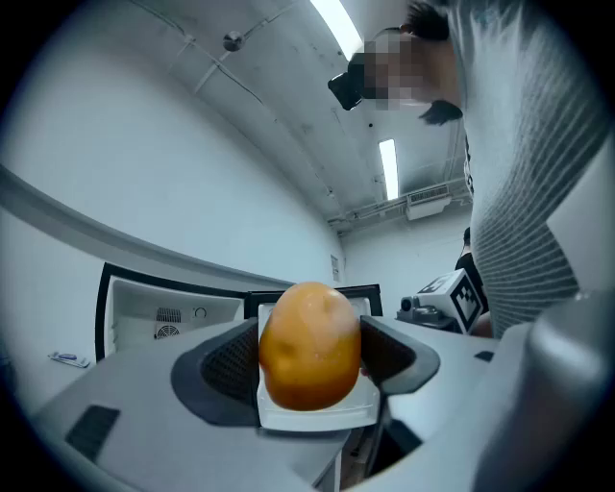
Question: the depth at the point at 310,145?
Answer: 6.9 feet

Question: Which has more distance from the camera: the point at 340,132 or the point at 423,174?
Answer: the point at 423,174

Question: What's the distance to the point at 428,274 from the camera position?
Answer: 8.5 feet

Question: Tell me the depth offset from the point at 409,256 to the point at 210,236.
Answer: -6.2 feet

